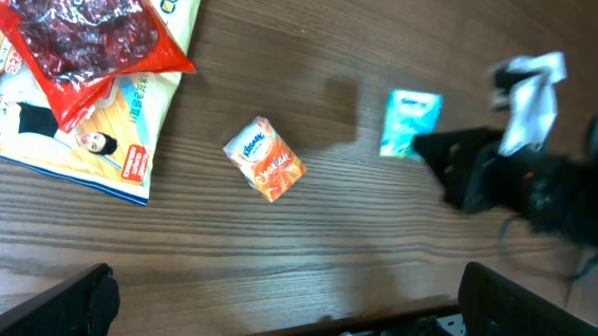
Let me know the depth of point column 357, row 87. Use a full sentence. The estimated depth of point column 357, row 87 from the camera is 0.404 metres.
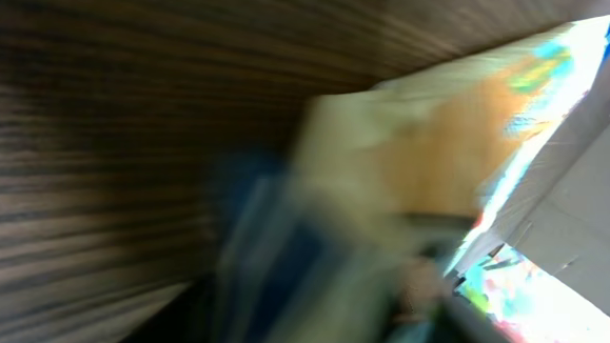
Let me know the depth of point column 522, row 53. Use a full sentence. The estimated depth of point column 522, row 53 from the camera is 0.124 metres.
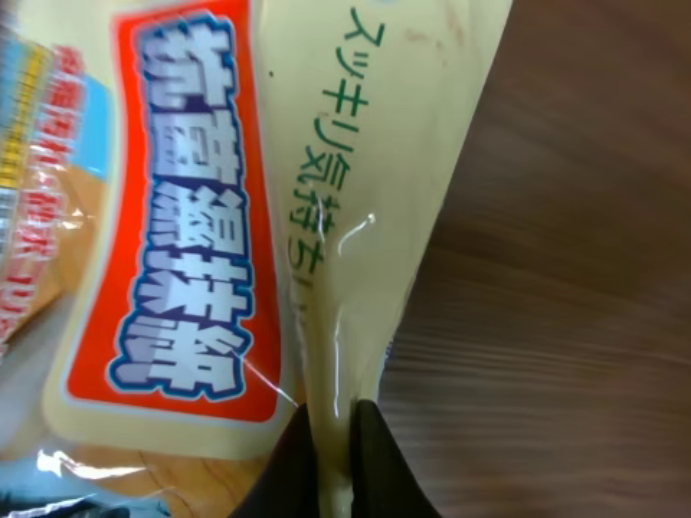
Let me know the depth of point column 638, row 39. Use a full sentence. The estimated depth of point column 638, row 39 from the camera is 0.237 metres.
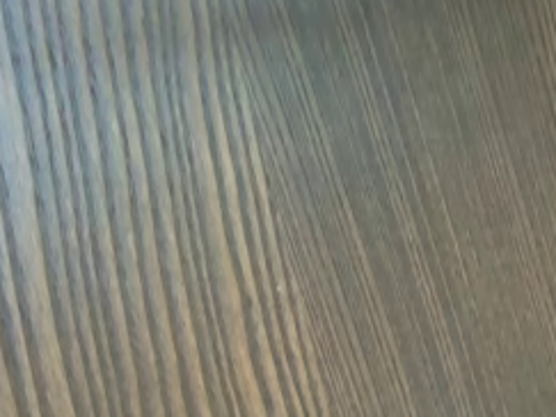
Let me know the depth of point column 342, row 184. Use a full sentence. The estimated depth of point column 342, row 184 from the camera is 0.283 metres.
